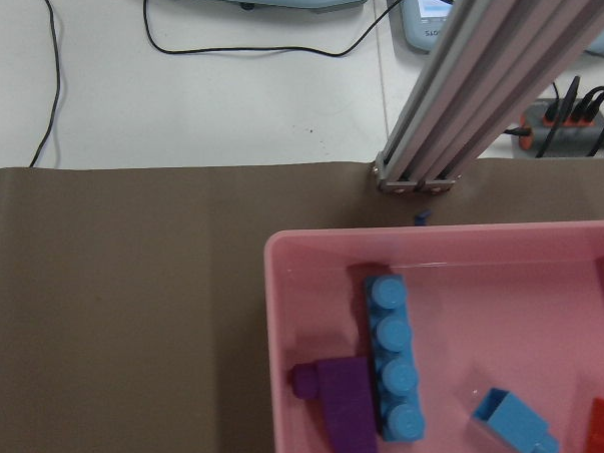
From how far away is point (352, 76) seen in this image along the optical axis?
1.871ft

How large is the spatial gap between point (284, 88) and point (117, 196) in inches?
9.89

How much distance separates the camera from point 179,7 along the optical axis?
1.921ft

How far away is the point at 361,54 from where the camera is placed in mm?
578

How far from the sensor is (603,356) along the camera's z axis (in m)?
0.39

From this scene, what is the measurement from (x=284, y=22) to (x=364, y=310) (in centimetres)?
38.6

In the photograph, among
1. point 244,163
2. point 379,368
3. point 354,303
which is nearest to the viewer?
point 379,368

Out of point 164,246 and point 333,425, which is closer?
point 333,425

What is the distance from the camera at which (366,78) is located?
57.0cm

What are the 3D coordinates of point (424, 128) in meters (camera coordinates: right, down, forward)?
(0.079, -0.063, 0.302)

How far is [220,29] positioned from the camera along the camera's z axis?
0.58 m

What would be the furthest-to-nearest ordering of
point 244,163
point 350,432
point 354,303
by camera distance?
1. point 244,163
2. point 354,303
3. point 350,432

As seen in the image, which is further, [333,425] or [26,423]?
[26,423]

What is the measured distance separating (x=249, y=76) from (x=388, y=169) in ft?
0.87

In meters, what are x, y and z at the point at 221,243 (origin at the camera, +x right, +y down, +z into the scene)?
(-0.069, 0.014, 0.402)

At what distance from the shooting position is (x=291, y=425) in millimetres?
365

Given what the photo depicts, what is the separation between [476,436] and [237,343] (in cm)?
20.6

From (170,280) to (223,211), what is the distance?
7.3cm

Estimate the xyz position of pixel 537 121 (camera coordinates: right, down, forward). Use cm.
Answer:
(26.8, -11.9, 53.2)

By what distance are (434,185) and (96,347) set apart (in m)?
0.31

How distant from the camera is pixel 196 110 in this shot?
55.2 centimetres

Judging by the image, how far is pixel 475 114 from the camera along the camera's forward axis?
0.951 feet
